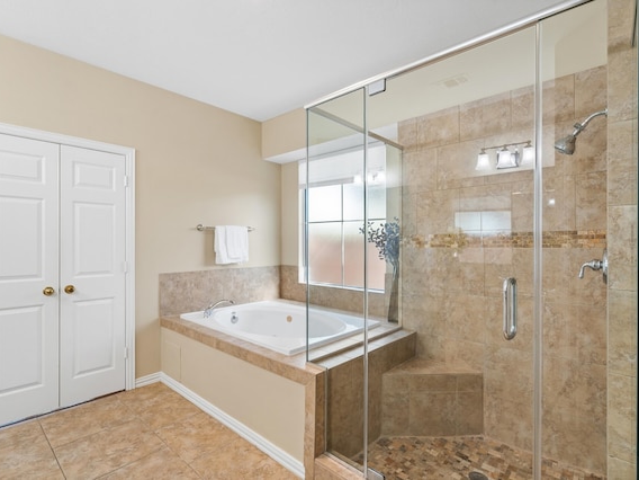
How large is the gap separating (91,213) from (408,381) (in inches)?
105

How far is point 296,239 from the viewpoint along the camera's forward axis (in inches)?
156

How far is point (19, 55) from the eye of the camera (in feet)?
7.59

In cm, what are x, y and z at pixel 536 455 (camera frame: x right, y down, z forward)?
(106, 105, 161)

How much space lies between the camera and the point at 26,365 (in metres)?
2.34

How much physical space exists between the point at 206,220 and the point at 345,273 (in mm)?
1840

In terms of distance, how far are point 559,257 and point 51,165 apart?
3.37 meters

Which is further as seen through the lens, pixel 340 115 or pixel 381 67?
pixel 381 67

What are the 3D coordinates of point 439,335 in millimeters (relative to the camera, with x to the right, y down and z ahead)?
(802, 635, 2214)

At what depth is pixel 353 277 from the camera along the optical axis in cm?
211

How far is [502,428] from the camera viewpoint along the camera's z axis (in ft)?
6.18

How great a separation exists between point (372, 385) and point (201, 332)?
1.38 metres

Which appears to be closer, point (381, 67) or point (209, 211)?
point (381, 67)

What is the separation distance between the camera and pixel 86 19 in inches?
82.3

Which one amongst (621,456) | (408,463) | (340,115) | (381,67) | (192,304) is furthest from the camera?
(192,304)

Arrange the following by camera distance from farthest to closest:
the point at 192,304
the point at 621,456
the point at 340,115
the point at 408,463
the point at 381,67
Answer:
the point at 192,304 > the point at 381,67 > the point at 340,115 > the point at 408,463 > the point at 621,456

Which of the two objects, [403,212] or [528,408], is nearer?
[528,408]

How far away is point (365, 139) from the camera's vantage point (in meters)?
2.11

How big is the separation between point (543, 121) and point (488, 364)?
4.65 feet

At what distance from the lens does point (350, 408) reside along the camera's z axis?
72.5 inches

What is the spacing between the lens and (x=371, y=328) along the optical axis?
2.06m

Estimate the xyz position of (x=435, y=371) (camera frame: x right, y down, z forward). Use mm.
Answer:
(719, 809, 2044)

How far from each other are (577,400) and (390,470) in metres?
0.99
